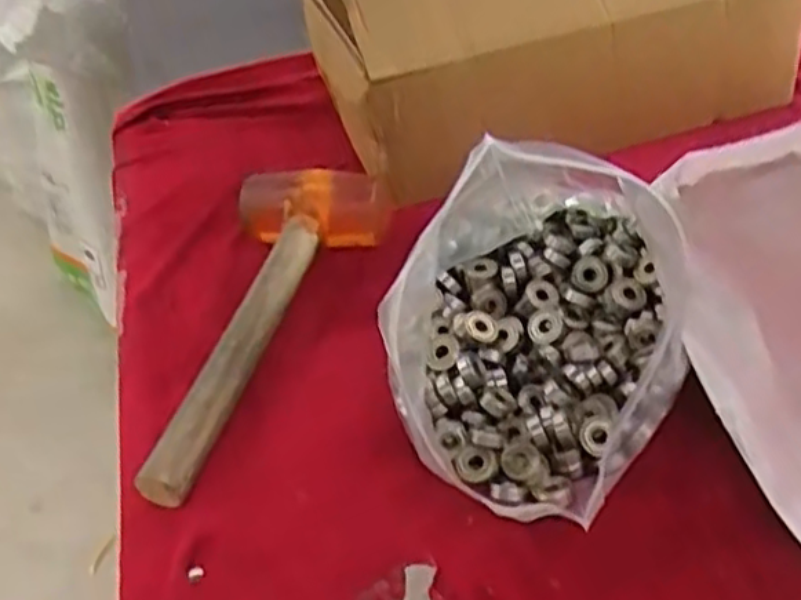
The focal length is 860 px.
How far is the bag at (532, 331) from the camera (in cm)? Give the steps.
Edge pixels: (635, 175), (447, 481)
Actual span ~ 19.7 cm
Span in the image = sqrt((635 - 447)**2 + (481 - 175)**2) = 359 px
Distance = focal length * actual span / span in the image = 860 * 19.7 / 359 = 47.2 cm
